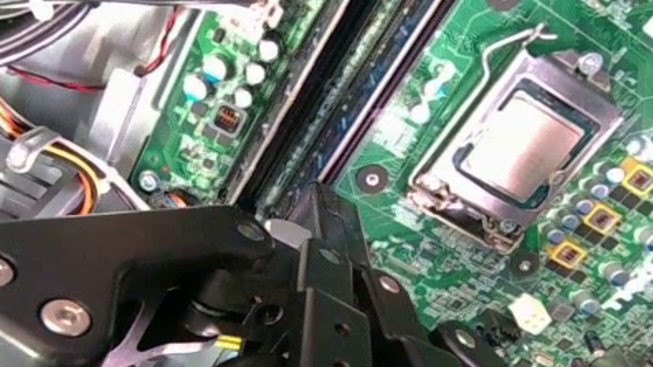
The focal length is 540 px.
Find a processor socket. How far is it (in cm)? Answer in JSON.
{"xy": [501, 159], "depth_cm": 19.4}
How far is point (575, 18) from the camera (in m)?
0.174
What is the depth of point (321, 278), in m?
0.115
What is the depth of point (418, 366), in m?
0.096
